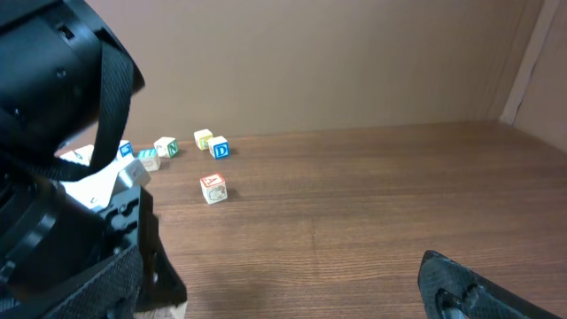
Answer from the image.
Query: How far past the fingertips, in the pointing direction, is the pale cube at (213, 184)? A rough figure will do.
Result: 29 centimetres along the approach axis.
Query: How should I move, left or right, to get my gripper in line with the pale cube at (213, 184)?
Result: Left, as far as I can tell.
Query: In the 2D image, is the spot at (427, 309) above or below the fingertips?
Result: The spot at (427, 309) appears below the fingertips in the 2D image.
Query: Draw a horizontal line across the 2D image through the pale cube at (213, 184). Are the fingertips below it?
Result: Yes.
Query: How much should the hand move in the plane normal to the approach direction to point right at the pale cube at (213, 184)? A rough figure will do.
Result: Go 10 centimetres left and 14 centimetres down.
